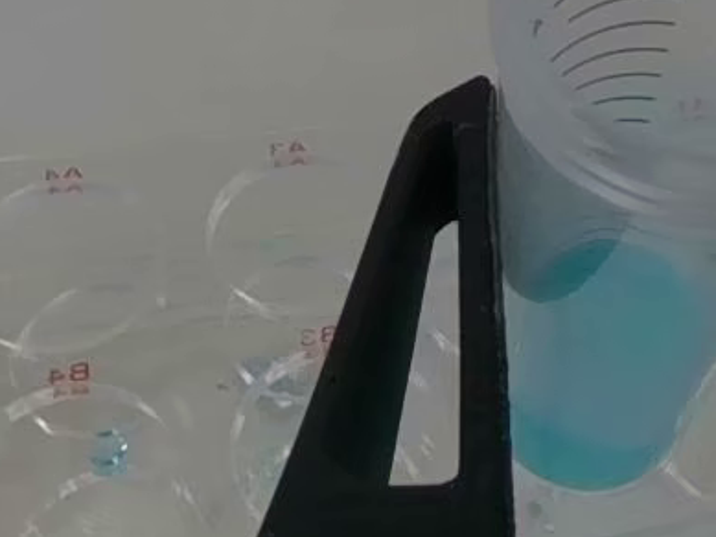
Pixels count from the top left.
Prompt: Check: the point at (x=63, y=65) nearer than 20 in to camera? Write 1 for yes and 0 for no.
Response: 1

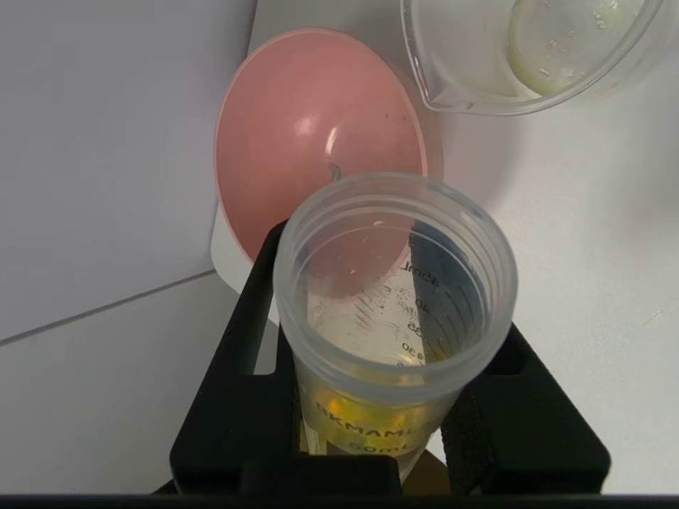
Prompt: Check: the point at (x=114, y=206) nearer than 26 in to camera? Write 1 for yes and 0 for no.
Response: 1

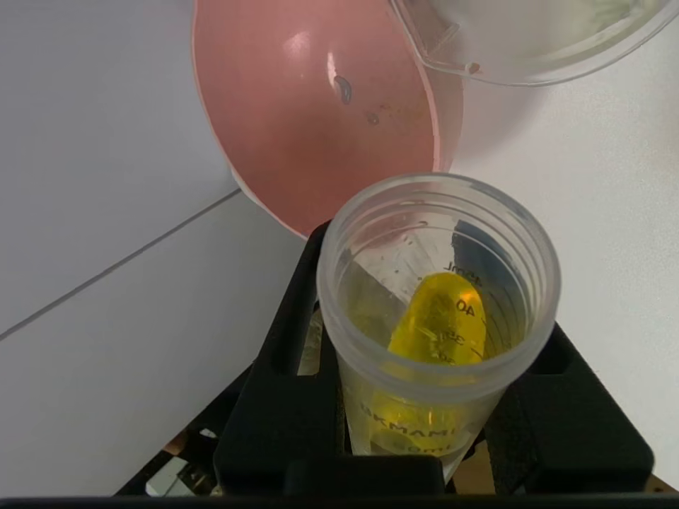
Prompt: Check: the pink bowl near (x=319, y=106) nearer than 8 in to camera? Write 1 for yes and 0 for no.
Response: 0

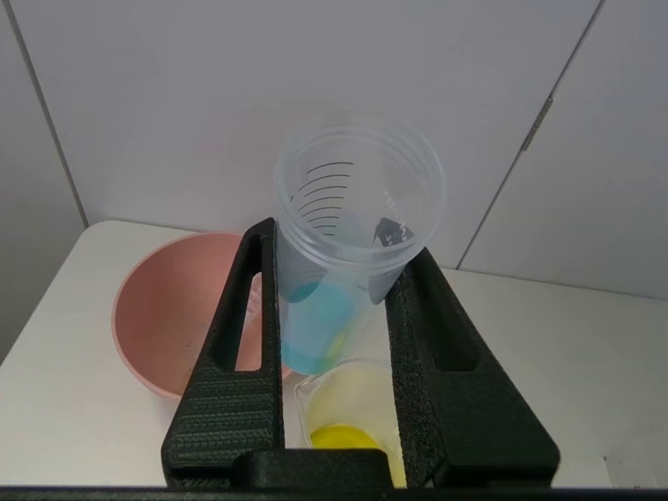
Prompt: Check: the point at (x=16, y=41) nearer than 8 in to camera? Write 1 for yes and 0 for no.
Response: 0

